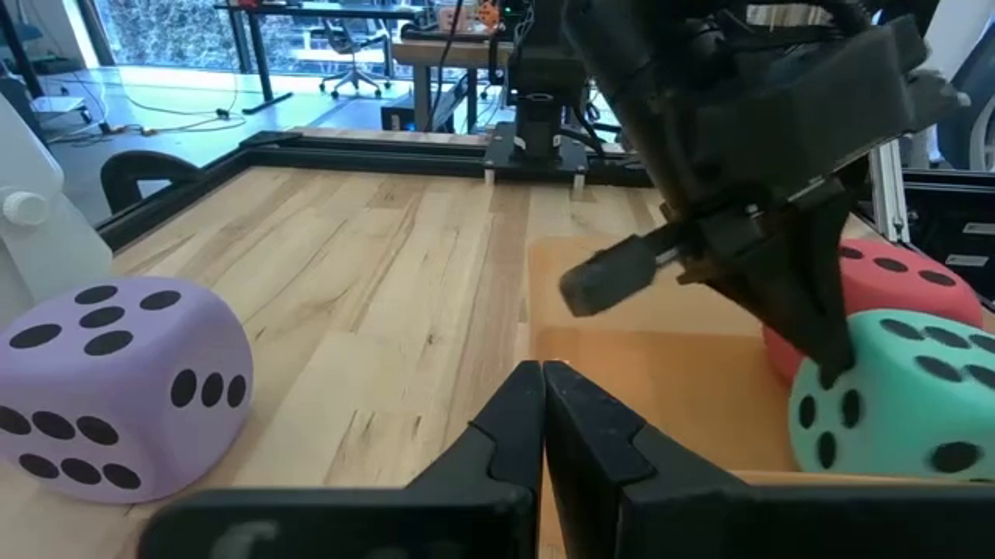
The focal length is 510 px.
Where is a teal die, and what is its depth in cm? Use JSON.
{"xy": [899, 420], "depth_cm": 18.7}
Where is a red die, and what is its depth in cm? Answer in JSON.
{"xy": [893, 278], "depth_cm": 26.2}
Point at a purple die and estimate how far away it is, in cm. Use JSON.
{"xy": [126, 356], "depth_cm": 20.4}
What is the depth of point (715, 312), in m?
0.358
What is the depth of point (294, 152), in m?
0.639
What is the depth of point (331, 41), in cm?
420.5
